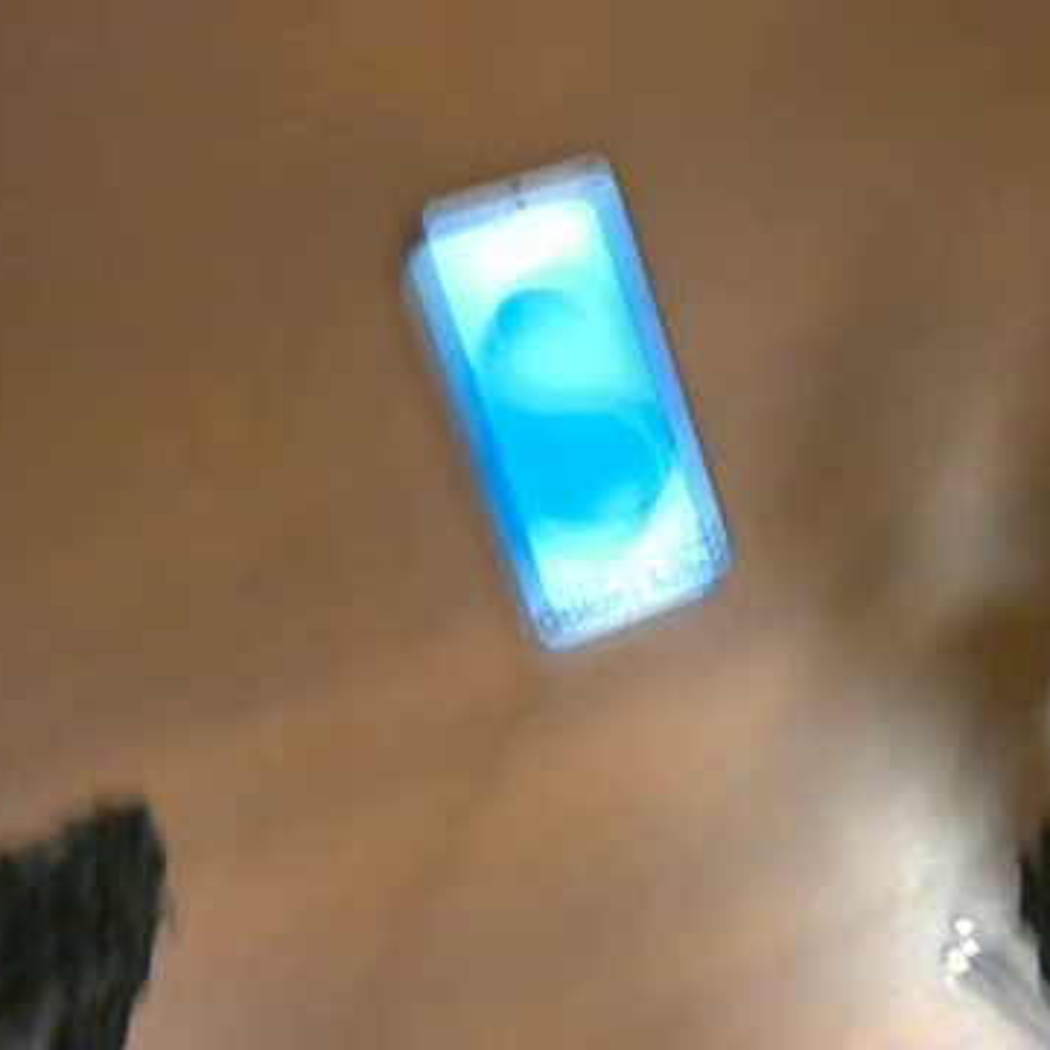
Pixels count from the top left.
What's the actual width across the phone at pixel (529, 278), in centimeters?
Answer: 8.3 cm.
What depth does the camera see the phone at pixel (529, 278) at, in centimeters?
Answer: 35.0 cm.
